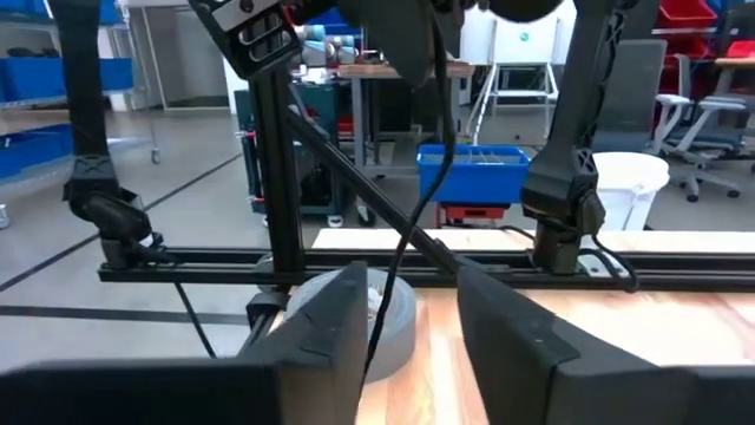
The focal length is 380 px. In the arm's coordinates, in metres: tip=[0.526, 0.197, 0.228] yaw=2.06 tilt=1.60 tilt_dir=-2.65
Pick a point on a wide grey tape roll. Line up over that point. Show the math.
Wide grey tape roll: pixel (394, 352)
Going straight down, the gripper lands: below the image
Gap right in the image ≈ -0.008 m
Gap up in the image ≈ 0.204 m
Image right, in the arm's axes = (cos(yaw), sin(yaw)) = (cos(2.06), sin(2.06)) = (-0.470, 0.883)
Image up, in the arm's axes = (-sin(yaw), cos(yaw)) = (-0.883, -0.470)
Move = gap right * image right + gap up * image up = -0.008 * (-0.470, 0.883) + 0.204 * (-0.883, -0.470) = (-0.176, -0.103) m
New position = tip + move = (0.526, 0.197) + (-0.176, -0.103) = (0.350, 0.094) m
Distance to move = sqrt((-0.176)^2 + (-0.103)^2) = 0.204 m
Lined up already (within 0.02 m)? 0.204 >= 0.02, so no
